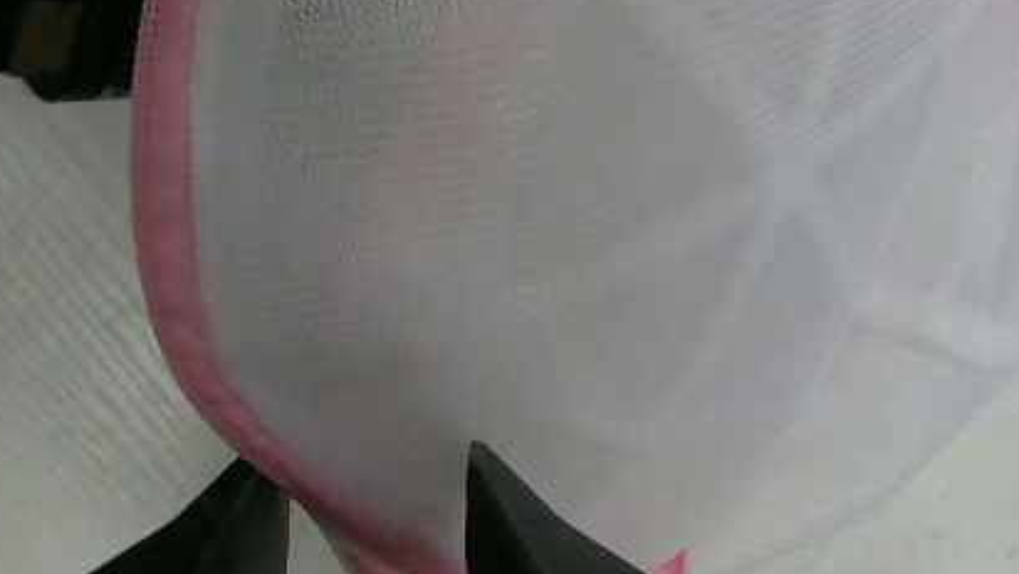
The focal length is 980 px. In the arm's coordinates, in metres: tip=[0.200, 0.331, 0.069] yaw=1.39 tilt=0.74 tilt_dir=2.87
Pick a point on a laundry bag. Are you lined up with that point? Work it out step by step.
Laundry bag: at (607, 80)
Spot straight below the gripper: (369, 434)
Error right in the picture ≈ 0.040 m
Error up in the picture ≈ 0.055 m
Picture right, in the arm's axes = (cos(yaw), sin(yaw)) = (cos(1.39), sin(1.39)) = (0.180, 0.984)
Picture up, in the arm's axes = (-sin(yaw), cos(yaw)) = (-0.984, 0.180)
Move = error right × picture right + error up × picture up = 0.040 × (0.180, 0.984) + 0.055 × (-0.984, 0.180) = (-0.047, 0.049) m
New position = tip + move = (0.200, 0.331) + (-0.047, 0.049) = (0.153, 0.380) m
Distance to move = √((-0.047)² + 0.049²) = 0.068 m
Lined up (within 0.02 m)? 0.068 ≥ 0.02, so no
